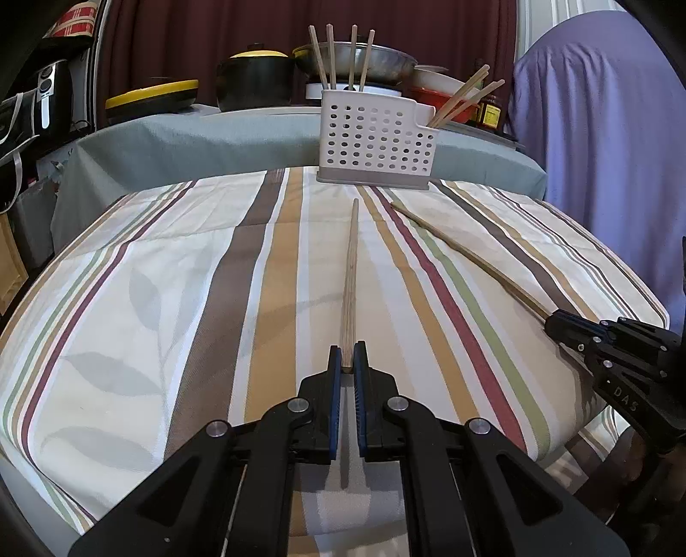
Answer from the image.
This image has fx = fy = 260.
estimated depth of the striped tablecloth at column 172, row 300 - 6 inches
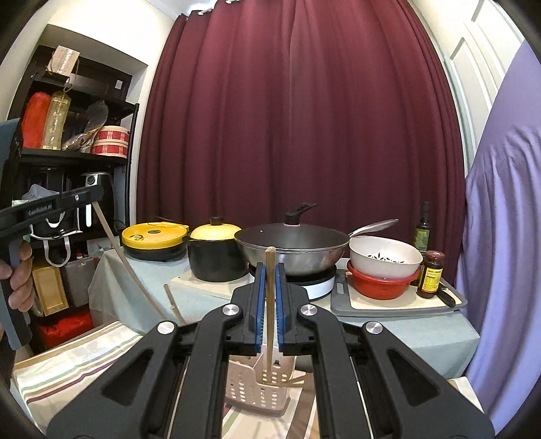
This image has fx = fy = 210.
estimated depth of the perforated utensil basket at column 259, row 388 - 10 inches
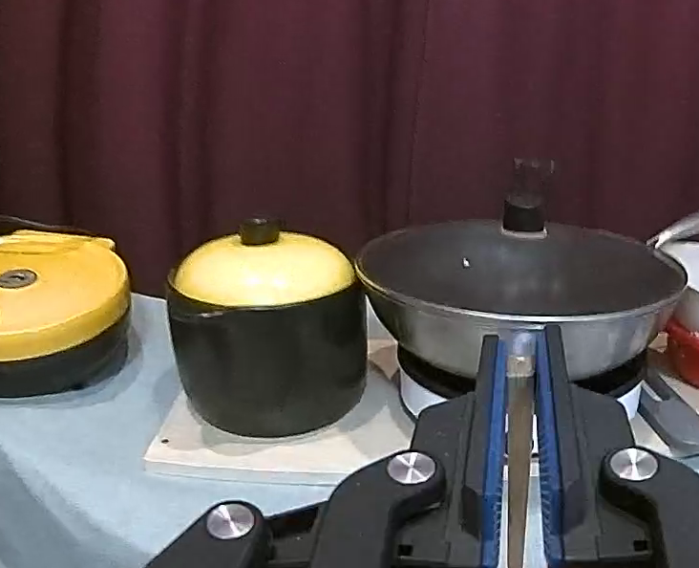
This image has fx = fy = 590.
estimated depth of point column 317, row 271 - 22 inches
